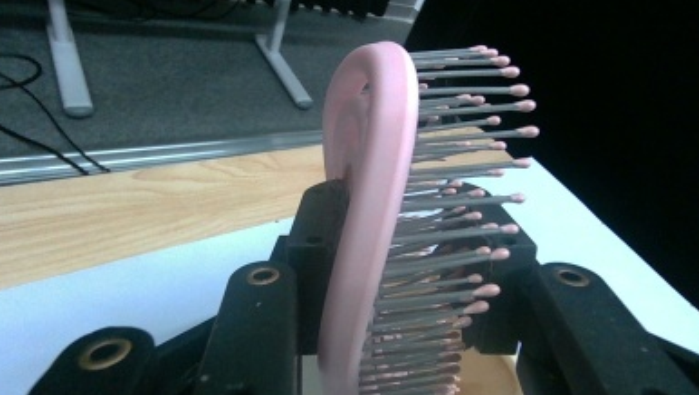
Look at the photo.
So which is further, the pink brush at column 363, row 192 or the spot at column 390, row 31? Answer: the spot at column 390, row 31
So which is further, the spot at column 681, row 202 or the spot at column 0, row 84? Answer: the spot at column 0, row 84
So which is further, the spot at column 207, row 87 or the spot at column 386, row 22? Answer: the spot at column 386, row 22
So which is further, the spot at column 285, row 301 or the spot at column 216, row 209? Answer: the spot at column 216, row 209
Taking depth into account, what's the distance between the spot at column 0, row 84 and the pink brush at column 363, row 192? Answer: 148.7 cm
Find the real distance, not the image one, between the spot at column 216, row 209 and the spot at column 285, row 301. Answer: 28.0 cm
